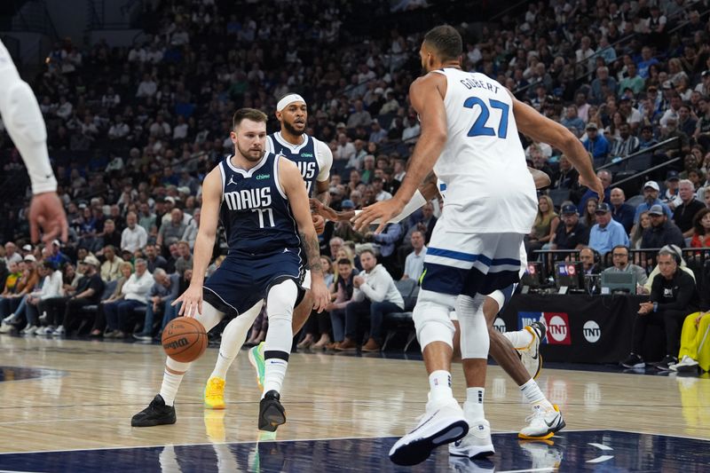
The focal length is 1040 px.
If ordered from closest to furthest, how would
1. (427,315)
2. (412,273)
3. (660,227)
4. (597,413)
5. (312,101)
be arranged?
(427,315) < (597,413) < (660,227) < (412,273) < (312,101)

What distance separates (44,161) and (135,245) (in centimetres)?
1783

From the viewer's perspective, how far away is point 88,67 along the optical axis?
3159cm

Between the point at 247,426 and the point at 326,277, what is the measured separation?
973cm

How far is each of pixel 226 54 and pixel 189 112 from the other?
97.0 inches

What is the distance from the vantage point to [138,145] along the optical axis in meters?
28.4

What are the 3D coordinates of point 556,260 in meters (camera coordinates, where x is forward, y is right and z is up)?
(13.75, 2.67, -0.32)

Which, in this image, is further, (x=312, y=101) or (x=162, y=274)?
(x=312, y=101)

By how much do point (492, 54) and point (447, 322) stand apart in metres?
17.5

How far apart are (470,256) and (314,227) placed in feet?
7.62

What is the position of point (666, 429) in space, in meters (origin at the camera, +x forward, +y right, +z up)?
(6.55, 1.97, -1.22)

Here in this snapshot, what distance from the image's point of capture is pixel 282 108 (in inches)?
313

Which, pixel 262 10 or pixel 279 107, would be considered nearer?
pixel 279 107

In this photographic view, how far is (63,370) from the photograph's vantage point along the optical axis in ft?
36.5

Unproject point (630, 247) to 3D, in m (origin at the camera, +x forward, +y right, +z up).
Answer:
(13.36, 3.55, -0.14)

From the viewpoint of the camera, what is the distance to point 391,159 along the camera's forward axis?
18469 millimetres

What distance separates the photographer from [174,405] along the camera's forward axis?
714 cm

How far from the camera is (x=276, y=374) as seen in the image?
6.44 m

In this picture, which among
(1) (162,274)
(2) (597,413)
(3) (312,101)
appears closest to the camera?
(2) (597,413)

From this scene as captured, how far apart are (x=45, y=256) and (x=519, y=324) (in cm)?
1136

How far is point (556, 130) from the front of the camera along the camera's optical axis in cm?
556

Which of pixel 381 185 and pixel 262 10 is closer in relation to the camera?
pixel 381 185

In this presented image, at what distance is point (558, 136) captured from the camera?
5.55 meters
